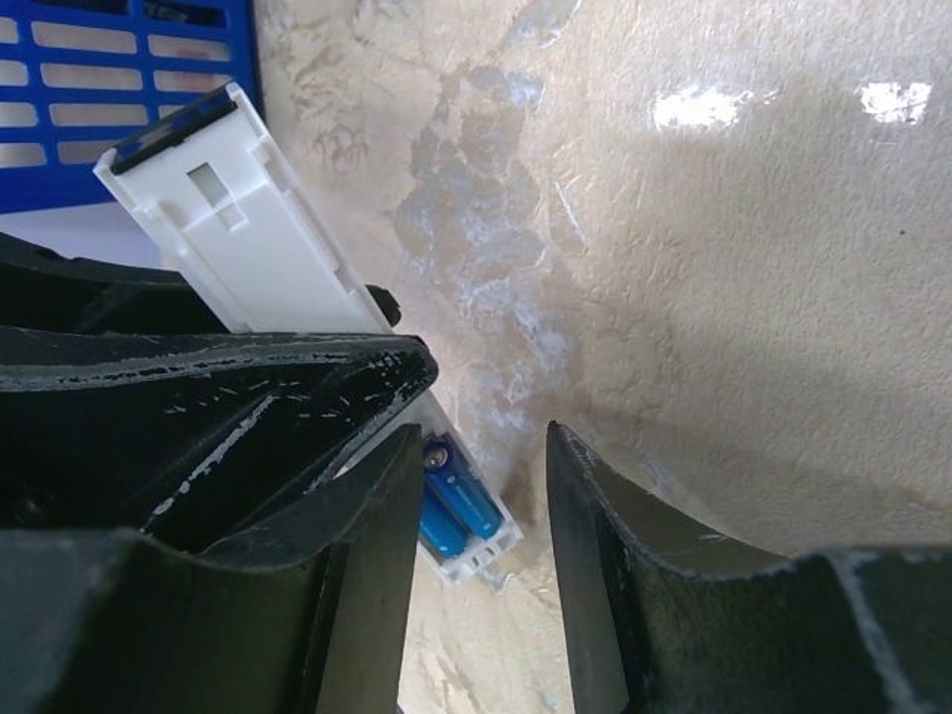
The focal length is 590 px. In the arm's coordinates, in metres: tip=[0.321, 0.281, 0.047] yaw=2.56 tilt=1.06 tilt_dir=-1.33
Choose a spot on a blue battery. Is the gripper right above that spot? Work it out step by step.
Blue battery: at (451, 476)
Going straight down, the gripper lands at: (576, 411)
Error right in the picture ~ -0.012 m
Error up in the picture ~ -0.015 m
Picture right, in the arm's axes = (cos(yaw), sin(yaw)) = (cos(2.56), sin(2.56)) = (-0.836, 0.549)
Picture up, in the arm's axes = (-sin(yaw), cos(yaw)) = (-0.549, -0.836)
Move = error right * picture right + error up * picture up = -0.012 * (-0.836, 0.549) + (-0.015) * (-0.549, -0.836) = (0.018, 0.006) m
Target = tip + move = (0.321, 0.281) + (0.018, 0.006) = (0.339, 0.287) m
Length of the move = sqrt(0.018**2 + 0.006**2) = 0.019 m
Lined up (within 0.02 m)? 0.019 < 0.02, so yes
